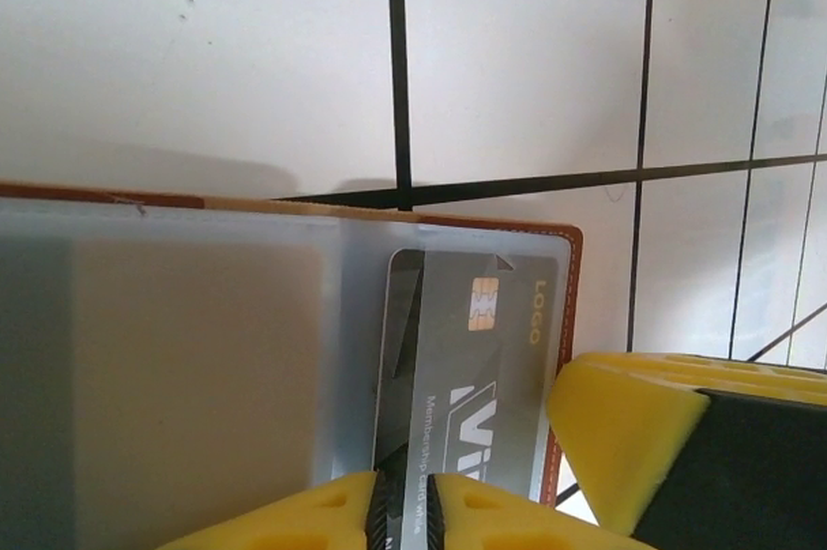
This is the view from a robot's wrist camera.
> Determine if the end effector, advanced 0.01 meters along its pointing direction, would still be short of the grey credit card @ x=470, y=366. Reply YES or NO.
YES
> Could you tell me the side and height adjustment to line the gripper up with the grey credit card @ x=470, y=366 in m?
Right: 0.013 meters, then up: 0.013 meters
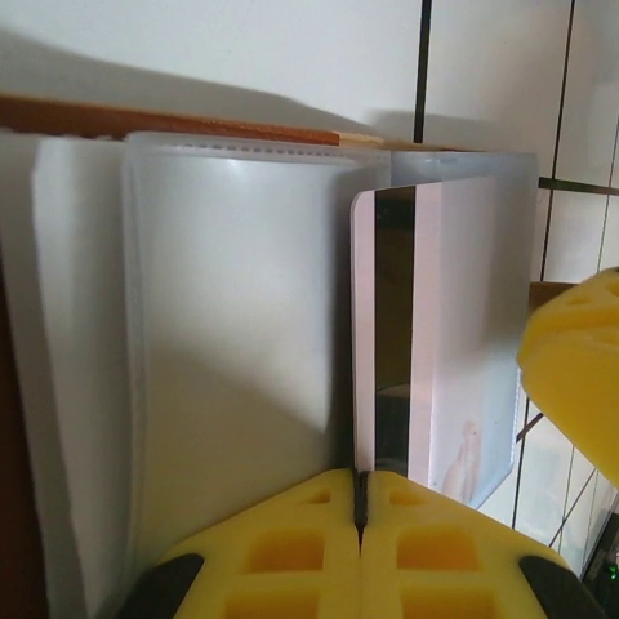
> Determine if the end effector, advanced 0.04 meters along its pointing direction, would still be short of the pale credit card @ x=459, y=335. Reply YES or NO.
NO
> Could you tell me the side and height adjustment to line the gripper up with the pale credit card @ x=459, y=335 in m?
Right: 0.021 meters, then up: 0.019 meters
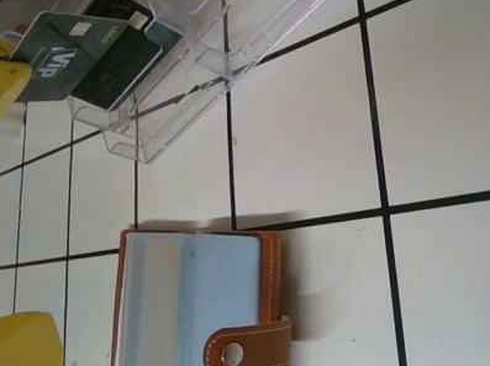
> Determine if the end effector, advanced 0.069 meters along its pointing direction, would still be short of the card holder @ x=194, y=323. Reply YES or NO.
YES
